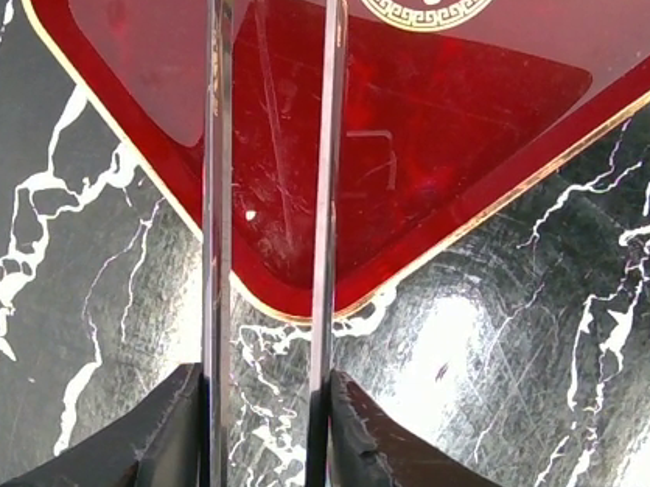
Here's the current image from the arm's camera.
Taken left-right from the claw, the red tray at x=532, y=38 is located 3 inches right.
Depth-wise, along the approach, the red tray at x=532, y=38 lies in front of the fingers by 5 inches.
